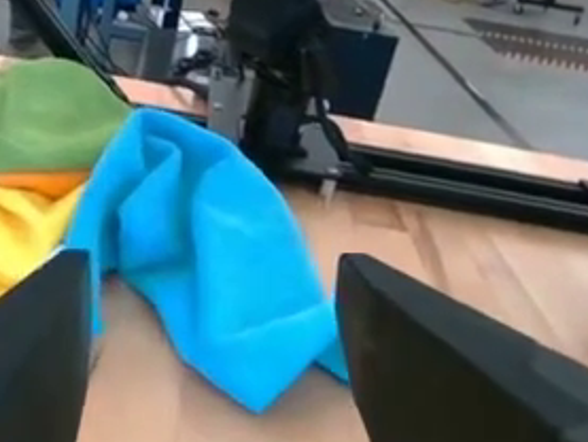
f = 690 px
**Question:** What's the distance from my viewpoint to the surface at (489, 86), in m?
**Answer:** 4.024 m.

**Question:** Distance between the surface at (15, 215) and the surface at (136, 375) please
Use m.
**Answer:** 0.135 m.

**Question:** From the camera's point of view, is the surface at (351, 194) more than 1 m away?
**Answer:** No.

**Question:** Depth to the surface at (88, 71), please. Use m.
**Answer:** 0.538 m.

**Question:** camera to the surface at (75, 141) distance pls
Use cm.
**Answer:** 48.1 cm.

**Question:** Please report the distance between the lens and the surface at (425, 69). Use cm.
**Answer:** 401.5 cm.

